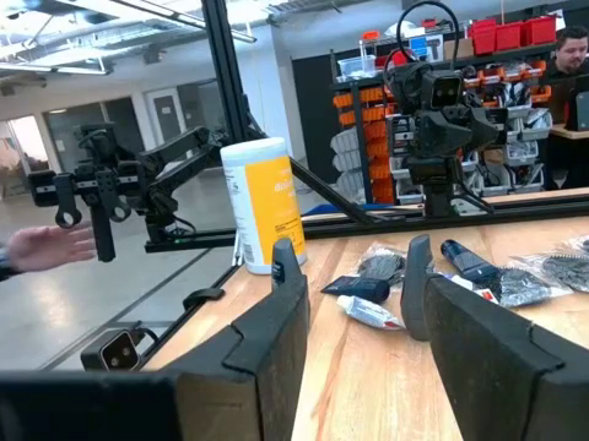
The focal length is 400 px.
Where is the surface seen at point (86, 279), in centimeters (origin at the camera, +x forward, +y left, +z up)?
(380.8, 191.5, -55.2)

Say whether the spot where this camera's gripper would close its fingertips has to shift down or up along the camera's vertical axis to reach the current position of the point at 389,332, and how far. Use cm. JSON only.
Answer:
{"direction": "down", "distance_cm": 10.6}

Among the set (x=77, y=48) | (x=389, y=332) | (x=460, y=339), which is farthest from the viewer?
(x=77, y=48)

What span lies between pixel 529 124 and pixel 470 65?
49.2 cm

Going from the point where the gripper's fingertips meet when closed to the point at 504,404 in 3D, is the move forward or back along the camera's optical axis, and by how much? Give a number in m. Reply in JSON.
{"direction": "back", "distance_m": 0.045}

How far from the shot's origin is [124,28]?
516.6 cm

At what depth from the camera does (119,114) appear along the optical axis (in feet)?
18.00

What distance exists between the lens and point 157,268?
3.76m

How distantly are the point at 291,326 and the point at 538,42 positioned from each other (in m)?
2.52

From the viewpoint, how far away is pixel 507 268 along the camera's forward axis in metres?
0.50

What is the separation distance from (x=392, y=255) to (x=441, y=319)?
528mm

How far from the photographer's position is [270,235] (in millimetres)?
645

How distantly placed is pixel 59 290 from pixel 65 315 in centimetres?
63.0

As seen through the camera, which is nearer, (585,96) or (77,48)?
(585,96)

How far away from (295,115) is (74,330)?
12.262ft

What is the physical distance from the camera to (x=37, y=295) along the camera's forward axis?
12.007 ft

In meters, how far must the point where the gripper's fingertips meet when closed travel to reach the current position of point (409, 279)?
0.30

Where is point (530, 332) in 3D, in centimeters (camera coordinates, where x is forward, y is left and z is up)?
(6.7, -4.2, -2.0)

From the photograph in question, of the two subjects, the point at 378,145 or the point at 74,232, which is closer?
the point at 74,232

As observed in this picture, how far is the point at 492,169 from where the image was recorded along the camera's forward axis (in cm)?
224.6

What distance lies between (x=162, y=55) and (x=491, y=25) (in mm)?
4468

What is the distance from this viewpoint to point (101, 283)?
12.041 feet

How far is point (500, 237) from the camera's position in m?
0.63

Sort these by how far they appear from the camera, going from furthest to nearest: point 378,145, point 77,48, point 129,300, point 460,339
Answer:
point 77,48, point 129,300, point 378,145, point 460,339

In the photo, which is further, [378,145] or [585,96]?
[378,145]

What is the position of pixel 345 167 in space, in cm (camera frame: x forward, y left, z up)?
(309.3, -40.5, 41.8)

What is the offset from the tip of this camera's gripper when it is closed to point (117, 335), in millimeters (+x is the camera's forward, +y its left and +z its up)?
(334, 210, -105)
